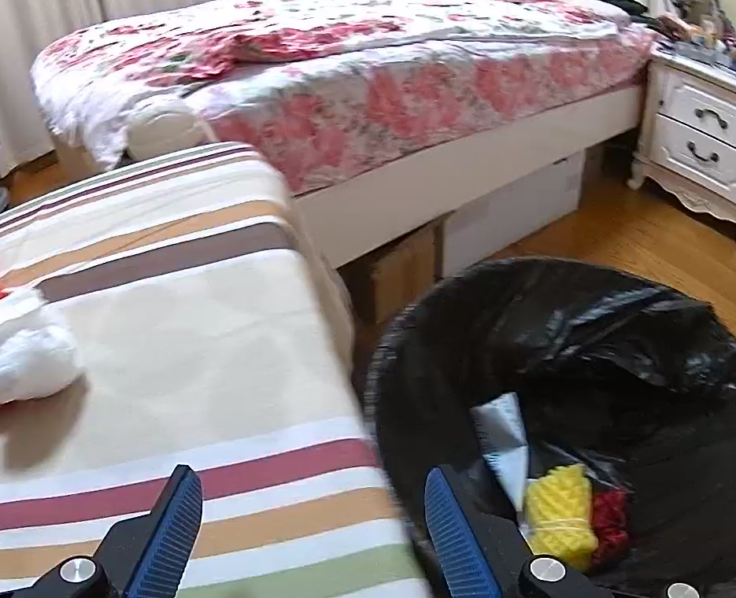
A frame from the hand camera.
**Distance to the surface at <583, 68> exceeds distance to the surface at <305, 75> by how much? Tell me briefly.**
Around 437 mm deeper.

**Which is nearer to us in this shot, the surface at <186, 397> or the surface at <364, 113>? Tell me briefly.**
Going with the surface at <186, 397>.

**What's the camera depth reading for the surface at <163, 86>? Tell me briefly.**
Roughly 597 mm.

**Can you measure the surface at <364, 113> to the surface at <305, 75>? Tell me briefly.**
125 mm or so.

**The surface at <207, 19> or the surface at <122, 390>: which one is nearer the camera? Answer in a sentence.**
The surface at <122, 390> is closer.

